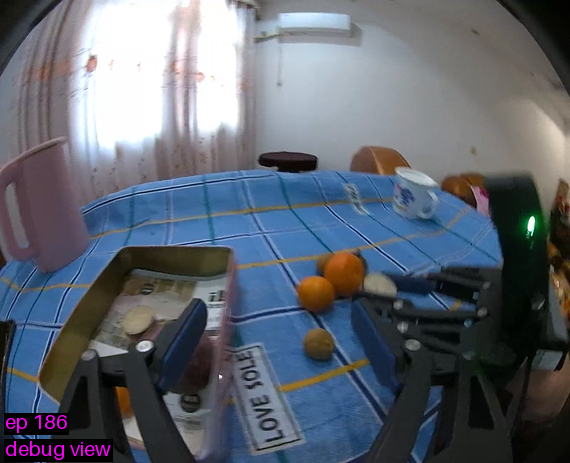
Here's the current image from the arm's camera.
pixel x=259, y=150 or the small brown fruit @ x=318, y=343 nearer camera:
small brown fruit @ x=318, y=343
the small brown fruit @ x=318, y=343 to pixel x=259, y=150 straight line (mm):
2645
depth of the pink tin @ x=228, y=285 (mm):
176
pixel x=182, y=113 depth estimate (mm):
1178
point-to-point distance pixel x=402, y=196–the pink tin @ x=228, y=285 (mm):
422
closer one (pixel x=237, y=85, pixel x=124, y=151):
pixel x=124, y=151
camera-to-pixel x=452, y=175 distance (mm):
1954
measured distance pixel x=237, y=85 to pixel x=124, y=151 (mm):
1465
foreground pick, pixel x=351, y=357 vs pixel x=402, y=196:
pixel x=351, y=357
